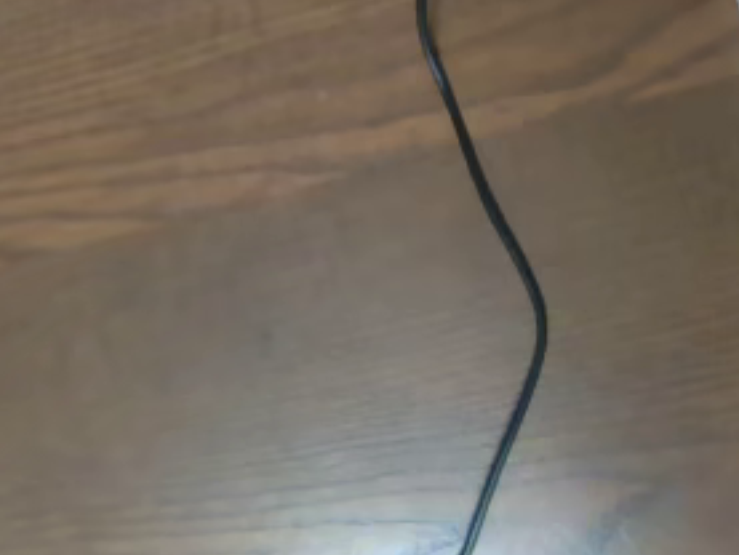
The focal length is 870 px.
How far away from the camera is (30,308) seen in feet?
1.552

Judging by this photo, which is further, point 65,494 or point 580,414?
point 65,494

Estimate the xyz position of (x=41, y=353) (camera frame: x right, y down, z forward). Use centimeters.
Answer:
(-18.3, 4.2, 47.1)

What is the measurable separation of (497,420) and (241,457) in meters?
0.133

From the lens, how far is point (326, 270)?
0.444m

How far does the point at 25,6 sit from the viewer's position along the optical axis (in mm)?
479

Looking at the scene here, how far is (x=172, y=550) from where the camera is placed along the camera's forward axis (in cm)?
45.4

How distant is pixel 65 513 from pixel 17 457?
0.042 m

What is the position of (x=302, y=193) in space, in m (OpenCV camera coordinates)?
(-0.035, -0.043, 0.448)

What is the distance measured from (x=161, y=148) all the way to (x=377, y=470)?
0.673 ft

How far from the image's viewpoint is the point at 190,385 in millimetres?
455

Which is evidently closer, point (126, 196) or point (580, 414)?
point (580, 414)

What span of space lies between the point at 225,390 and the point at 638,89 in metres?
0.255

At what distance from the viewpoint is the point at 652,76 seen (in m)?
0.420

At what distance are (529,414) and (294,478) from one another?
12.3 cm

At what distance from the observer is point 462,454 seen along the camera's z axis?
0.429 m

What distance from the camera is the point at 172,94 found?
46.2 cm

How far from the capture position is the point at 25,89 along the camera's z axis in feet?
1.567

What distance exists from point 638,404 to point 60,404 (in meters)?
0.302

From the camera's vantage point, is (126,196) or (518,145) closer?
(518,145)

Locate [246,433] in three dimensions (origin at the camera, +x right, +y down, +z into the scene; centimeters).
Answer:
(-6.5, 8.1, 44.9)
